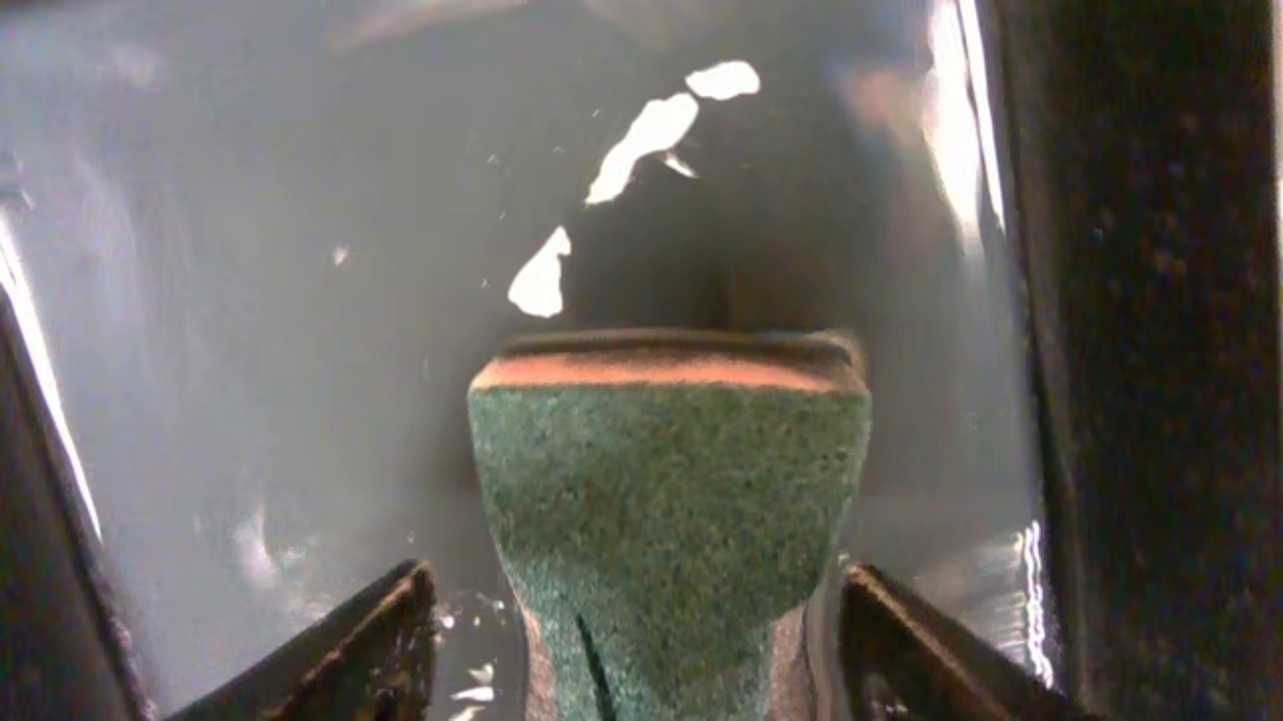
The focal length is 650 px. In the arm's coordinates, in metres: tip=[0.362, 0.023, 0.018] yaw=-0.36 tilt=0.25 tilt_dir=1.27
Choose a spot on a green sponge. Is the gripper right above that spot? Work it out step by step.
Green sponge: at (670, 441)
Where the gripper would land: (634, 596)
Gap right in the image ≈ 0.004 m
Gap up in the image ≈ 0.026 m
Image right, in the arm's axes = (cos(yaw), sin(yaw)) = (cos(-0.36), sin(-0.36)) = (0.936, -0.352)
Image up, in the arm's axes = (-sin(yaw), cos(yaw)) = (0.352, 0.936)
Move = gap right · image right + gap up · image up = 0.004 · (0.936, -0.352) + 0.026 · (0.352, 0.936) = (0.013, 0.023) m
New position = tip + move = (0.362, 0.023) + (0.013, 0.023) = (0.375, 0.046) m
Length of the move = √(0.013² + 0.023²) = 0.026 m
Lined up (within 0.02 m)? 0.026 ≥ 0.02, so no
